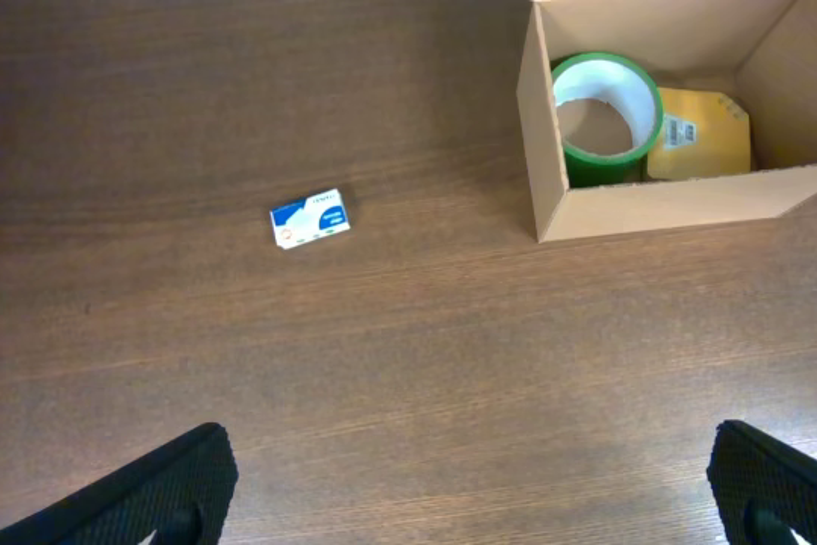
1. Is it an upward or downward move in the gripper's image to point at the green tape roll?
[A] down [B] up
B
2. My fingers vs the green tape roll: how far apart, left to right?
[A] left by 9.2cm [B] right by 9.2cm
B
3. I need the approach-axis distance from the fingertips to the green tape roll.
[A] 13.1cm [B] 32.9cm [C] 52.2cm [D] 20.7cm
B
